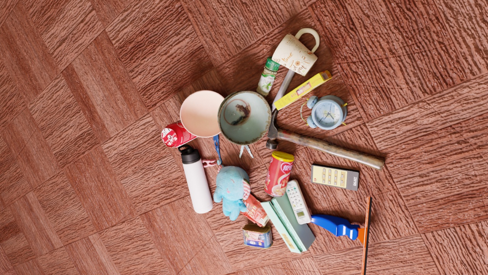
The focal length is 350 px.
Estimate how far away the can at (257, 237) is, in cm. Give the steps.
Edges: (243, 236), (272, 236)
True span: about 9.7 cm
Span in the image = 272 - 243 = 29 px
Depth = focal length * true span / span in the image = 350 * 9.7 / 29 = 117.1 cm
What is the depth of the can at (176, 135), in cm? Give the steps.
Edges: (161, 132), (196, 137)
True span: about 11.5 cm
Span in the image = sqrt((196 - 161)^2 + (137 - 132)^2) = 35 px
Depth = focal length * true span / span in the image = 350 * 11.5 / 35 = 115.0 cm
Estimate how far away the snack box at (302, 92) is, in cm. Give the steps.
Edges: (275, 107), (330, 72)
True span: about 17.2 cm
Span in the image = sqrt((330 - 275)^2 + (107 - 72)^2) = 65 px
Depth = focal length * true span / span in the image = 350 * 17.2 / 65 = 92.6 cm
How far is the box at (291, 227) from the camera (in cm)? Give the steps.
Edges: (273, 197), (306, 250)
True span: about 19.5 cm
Span in the image = sqrt((306 - 273)^2 + (250 - 197)^2) = 62 px
Depth = focal length * true span / span in the image = 350 * 19.5 / 62 = 110.1 cm
